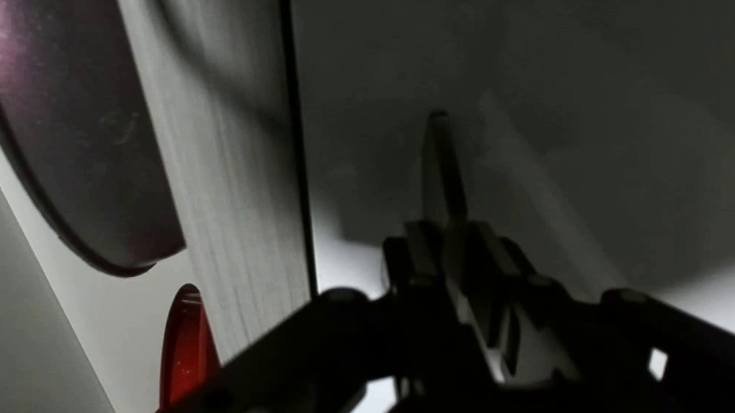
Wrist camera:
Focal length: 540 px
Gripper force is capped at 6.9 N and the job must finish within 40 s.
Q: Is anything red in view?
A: Yes, at the lower left.
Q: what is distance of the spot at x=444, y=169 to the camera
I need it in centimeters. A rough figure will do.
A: 15 cm.
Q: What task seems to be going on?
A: The gripper seems to be reaching toward a flat, pale surface, but the exact task isn't clear.
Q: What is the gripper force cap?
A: The gripper force is capped at 6.9 N.
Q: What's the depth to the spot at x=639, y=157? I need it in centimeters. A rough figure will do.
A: 18 cm.
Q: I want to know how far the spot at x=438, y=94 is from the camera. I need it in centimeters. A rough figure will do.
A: 16 cm.
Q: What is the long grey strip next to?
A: The long grey strip is next to a dark, round-edged object.
